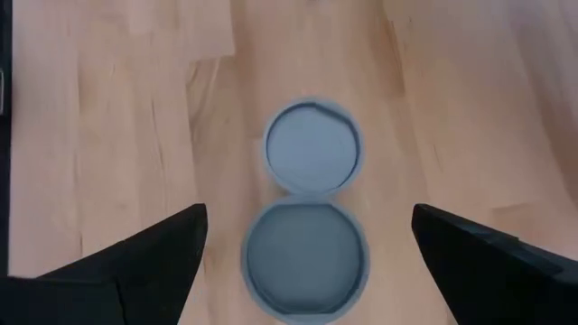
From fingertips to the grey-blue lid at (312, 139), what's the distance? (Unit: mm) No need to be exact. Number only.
87

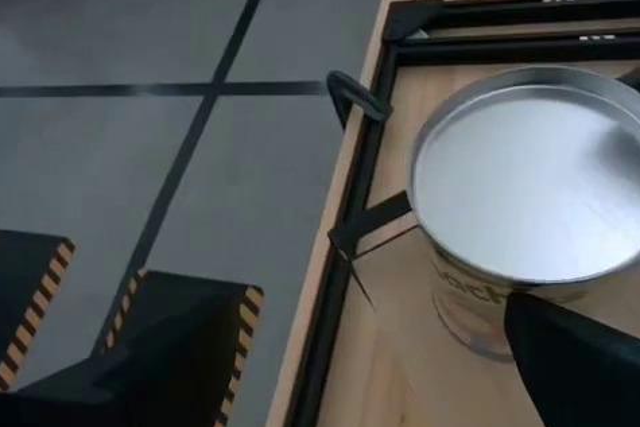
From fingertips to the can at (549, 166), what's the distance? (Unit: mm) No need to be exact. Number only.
56

